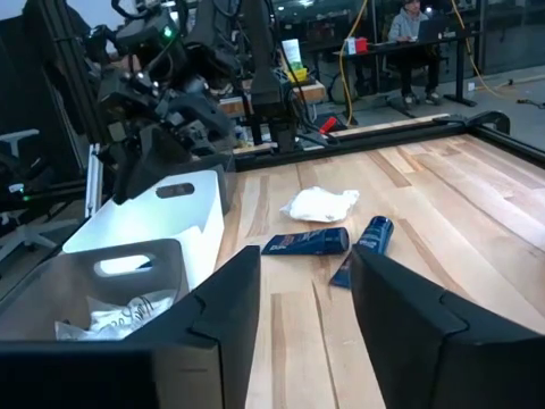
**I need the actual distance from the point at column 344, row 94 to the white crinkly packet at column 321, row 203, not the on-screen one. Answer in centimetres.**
373.6

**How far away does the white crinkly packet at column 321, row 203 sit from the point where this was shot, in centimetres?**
50.9

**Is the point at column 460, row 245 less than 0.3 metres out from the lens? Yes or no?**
no

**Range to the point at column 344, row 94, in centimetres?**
398.2

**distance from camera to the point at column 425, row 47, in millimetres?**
3783

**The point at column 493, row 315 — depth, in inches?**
2.6

